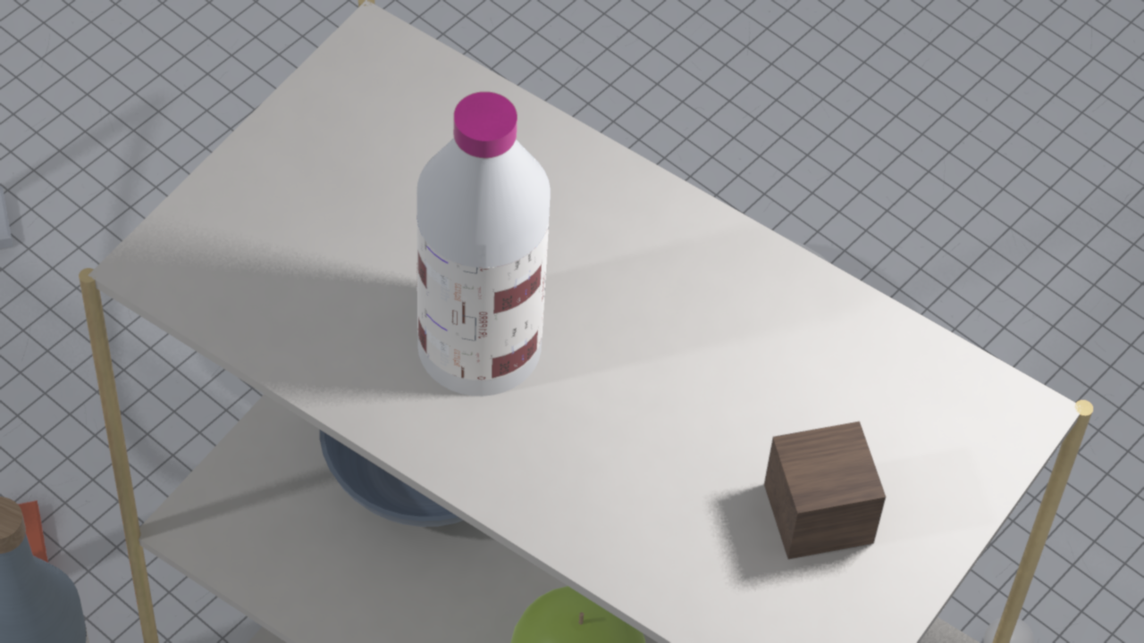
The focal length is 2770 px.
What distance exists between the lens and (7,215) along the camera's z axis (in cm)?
216.3

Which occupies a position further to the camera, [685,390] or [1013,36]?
[1013,36]

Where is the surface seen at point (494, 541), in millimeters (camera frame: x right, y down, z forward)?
(-47, 135, 1694)

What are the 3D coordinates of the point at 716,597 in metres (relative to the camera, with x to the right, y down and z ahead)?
(0.071, 0.136, 1.369)

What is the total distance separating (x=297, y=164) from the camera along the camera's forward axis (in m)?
1.513

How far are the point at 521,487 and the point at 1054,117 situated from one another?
39.20 inches

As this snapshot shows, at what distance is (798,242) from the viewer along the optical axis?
83.25 inches

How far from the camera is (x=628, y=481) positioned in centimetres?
140.6

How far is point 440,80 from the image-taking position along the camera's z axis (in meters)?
1.552

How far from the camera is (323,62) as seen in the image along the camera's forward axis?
1556mm

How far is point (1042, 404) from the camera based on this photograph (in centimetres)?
144.4

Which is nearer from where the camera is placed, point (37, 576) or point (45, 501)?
point (37, 576)

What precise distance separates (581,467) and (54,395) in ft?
2.528

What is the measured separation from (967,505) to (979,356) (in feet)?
0.304

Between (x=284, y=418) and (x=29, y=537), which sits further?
(x=29, y=537)

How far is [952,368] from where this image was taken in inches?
57.25

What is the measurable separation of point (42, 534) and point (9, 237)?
27.0 centimetres
